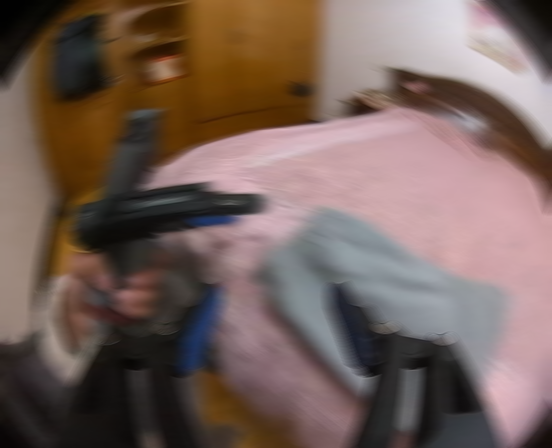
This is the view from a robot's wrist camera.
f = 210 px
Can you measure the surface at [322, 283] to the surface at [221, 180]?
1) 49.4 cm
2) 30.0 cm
2
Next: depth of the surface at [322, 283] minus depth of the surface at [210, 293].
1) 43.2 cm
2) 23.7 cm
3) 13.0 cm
3
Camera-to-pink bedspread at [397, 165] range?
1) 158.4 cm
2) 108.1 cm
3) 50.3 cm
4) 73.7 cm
3
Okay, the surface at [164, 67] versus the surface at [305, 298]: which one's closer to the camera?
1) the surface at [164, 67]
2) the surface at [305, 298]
2
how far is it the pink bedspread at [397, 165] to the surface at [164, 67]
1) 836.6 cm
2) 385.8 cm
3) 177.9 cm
3
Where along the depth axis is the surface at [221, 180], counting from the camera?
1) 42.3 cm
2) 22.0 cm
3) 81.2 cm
1
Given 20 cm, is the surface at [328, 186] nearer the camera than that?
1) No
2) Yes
1
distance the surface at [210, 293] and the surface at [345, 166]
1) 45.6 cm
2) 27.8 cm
1
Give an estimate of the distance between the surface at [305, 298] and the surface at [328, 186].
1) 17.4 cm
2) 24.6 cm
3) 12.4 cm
2
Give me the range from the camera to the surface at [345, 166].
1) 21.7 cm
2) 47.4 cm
2
